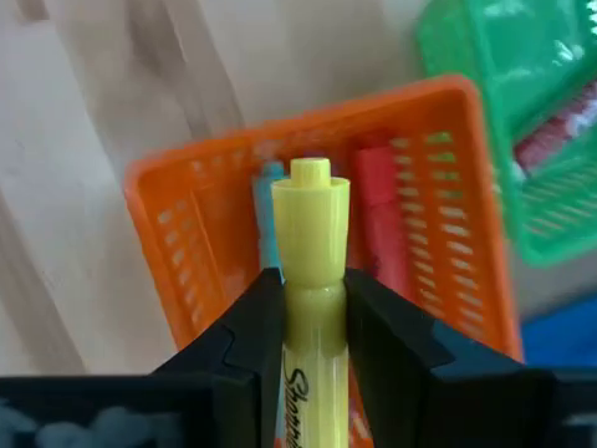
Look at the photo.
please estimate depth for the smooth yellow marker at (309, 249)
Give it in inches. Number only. 3.5
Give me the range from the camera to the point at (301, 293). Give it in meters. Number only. 0.092
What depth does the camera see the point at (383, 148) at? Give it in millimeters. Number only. 172
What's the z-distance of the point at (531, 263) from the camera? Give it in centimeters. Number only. 14.2
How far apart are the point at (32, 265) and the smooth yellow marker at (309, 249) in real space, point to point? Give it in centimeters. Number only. 13.5
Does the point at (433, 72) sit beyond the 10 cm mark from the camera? Yes.
